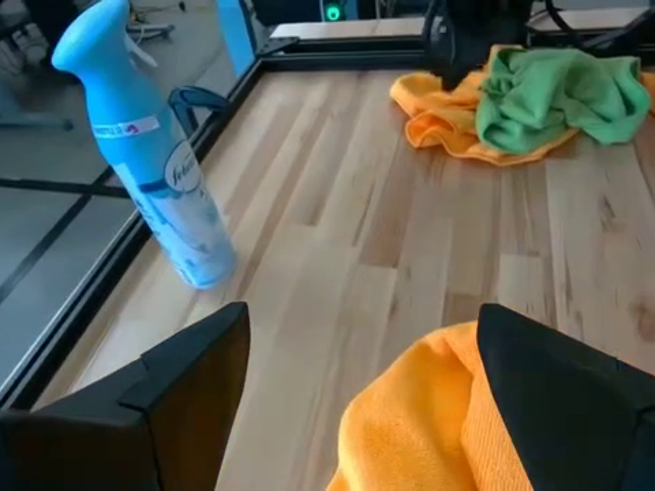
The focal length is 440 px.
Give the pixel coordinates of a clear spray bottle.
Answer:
[156,162]

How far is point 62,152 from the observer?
2.372 m

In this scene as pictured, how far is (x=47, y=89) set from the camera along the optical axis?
116.55 inches

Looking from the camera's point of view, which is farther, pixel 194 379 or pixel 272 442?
pixel 272 442

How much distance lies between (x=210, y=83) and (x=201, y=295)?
253.6 centimetres

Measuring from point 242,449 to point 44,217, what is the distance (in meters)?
2.099

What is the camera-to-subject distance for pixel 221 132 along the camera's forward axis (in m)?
0.612

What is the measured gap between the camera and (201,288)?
1.382 feet

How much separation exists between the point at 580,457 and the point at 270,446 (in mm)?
280

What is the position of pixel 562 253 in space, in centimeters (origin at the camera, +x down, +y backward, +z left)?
(0.7, -38.9, -20.9)

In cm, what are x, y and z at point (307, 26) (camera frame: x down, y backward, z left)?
(-39.5, -79.7, 3.6)

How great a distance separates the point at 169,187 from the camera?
13.18 inches

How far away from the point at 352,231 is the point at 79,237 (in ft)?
5.817

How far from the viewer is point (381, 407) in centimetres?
28.5

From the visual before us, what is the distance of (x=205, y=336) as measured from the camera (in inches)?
3.31

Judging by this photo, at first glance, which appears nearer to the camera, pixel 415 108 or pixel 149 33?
pixel 415 108

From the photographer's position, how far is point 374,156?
524 mm

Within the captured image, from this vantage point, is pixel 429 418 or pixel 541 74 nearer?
pixel 429 418
